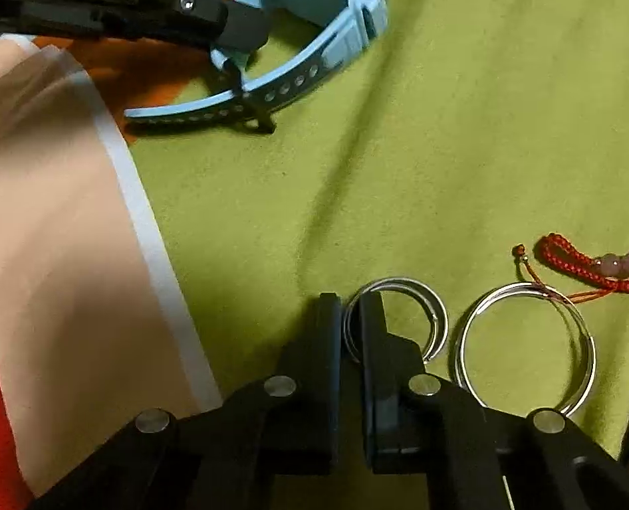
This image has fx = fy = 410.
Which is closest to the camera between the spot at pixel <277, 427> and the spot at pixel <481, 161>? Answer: the spot at pixel <277, 427>
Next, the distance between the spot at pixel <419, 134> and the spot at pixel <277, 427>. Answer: 0.111 m
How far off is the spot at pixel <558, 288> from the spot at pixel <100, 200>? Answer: 0.166 m
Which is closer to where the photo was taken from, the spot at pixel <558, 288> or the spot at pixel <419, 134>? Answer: the spot at pixel <558, 288>
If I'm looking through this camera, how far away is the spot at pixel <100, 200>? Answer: 0.138 m
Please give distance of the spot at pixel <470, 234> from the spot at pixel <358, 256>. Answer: 0.038 m
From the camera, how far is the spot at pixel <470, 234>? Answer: 0.130 m
